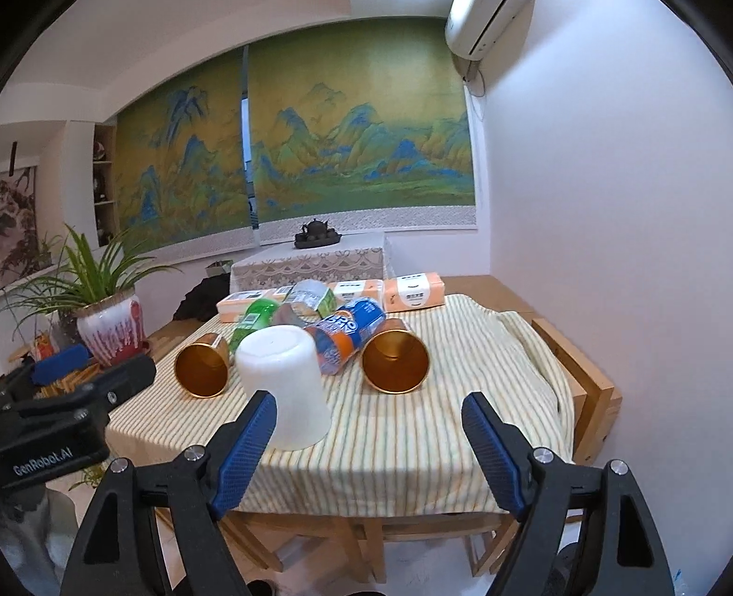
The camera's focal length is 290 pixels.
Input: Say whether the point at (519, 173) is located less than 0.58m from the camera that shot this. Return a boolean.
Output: False
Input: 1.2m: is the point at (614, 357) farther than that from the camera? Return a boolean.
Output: False
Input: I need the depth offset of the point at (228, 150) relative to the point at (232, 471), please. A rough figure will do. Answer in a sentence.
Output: It's 1.6m deeper.
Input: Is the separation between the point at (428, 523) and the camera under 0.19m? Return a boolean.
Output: False
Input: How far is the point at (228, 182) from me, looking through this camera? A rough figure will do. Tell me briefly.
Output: Approximately 1.8m.
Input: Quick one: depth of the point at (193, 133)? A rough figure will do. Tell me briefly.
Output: 1.6m from the camera.
